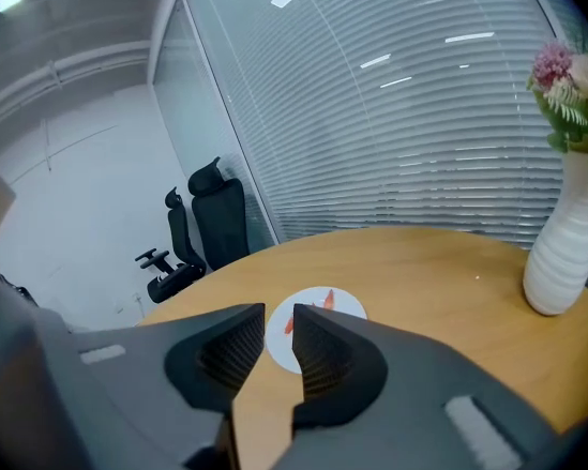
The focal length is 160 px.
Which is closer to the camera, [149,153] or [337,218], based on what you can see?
[337,218]

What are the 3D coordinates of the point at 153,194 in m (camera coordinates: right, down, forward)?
(-1.419, -0.399, 1.261)

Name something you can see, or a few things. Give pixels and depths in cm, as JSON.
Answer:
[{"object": "plate", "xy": [347, 306], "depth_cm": 24.9}]

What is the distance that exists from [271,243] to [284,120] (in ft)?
2.078

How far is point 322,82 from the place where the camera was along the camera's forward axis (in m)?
0.339

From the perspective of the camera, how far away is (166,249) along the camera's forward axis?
1440mm

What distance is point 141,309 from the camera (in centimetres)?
124.9

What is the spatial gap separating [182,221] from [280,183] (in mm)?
1054

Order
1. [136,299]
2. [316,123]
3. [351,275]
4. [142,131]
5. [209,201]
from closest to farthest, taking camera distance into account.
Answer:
1. [351,275]
2. [316,123]
3. [209,201]
4. [142,131]
5. [136,299]

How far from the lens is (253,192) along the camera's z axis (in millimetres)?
787

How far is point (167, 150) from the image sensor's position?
123.5 centimetres

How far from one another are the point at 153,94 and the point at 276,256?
216.7 centimetres

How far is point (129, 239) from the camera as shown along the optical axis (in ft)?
3.782

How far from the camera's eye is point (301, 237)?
762 mm

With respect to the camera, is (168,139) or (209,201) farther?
(168,139)

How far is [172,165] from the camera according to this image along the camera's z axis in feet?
4.275

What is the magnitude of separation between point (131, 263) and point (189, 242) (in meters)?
0.767

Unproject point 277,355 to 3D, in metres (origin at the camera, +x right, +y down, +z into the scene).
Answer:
(-0.020, 0.178, 0.207)
